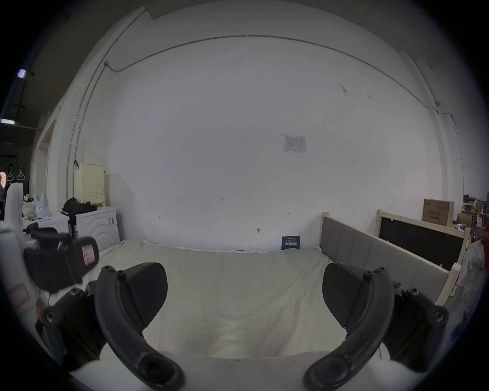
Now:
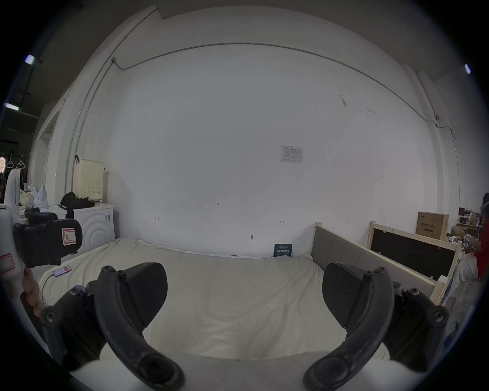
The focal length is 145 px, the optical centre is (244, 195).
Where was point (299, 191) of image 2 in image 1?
[304, 181]
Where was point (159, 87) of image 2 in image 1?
[155, 85]
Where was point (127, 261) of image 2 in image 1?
[132, 262]
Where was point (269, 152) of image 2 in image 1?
[271, 142]
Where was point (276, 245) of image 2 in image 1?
[283, 238]
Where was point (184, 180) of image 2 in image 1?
[185, 176]
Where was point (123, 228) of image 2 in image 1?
[128, 230]
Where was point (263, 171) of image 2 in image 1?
[266, 162]
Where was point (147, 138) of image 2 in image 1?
[146, 137]
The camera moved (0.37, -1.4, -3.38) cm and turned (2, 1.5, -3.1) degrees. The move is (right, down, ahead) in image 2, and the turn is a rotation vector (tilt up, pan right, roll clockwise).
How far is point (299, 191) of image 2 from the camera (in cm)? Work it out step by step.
Match in image 1: (304, 181)
Lens distortion: small
Without the rotation = (304, 181) rotated by (-2, -1.5, 3.1) degrees = (300, 189)
Shift in y = 189 - 191 = -2 px, too small to triangulate
Depth ≈ 129.6 cm
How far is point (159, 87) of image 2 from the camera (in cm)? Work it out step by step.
Match in image 1: (155, 85)
Lens distortion: too large to triangulate
Depth ≈ 127.8 cm
